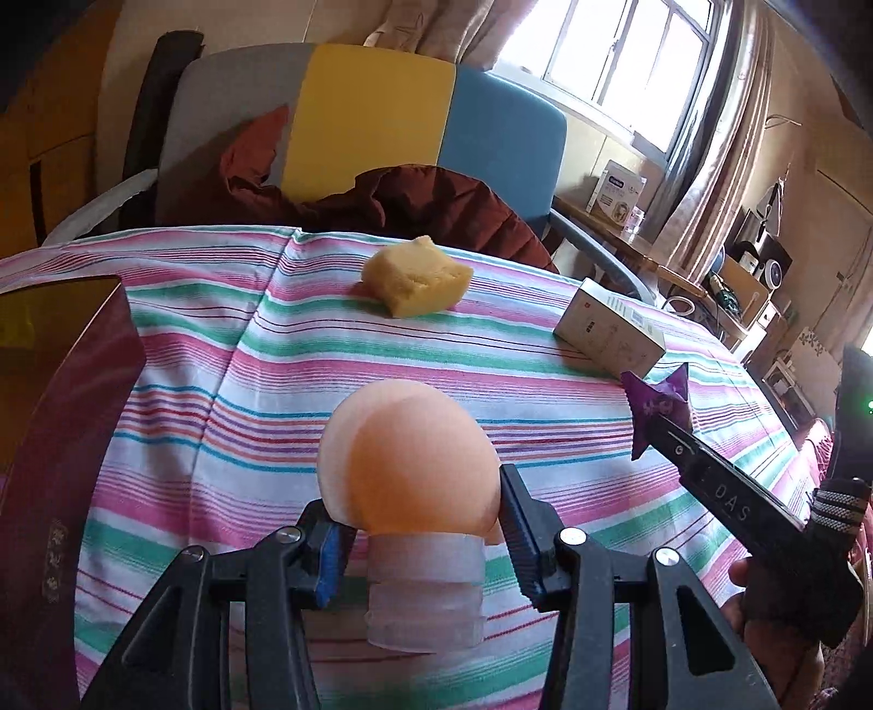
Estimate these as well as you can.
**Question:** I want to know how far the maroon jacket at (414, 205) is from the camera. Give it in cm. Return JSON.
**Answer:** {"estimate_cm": 47.4}

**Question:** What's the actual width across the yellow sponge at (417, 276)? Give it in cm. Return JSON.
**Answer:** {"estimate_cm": 6.8}

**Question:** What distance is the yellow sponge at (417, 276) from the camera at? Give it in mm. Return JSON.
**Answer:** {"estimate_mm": 230}

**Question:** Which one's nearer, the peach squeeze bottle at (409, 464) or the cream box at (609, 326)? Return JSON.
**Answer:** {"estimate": "peach squeeze bottle"}

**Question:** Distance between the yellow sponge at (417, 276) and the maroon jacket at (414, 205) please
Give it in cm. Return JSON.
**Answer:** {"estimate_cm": 31.5}

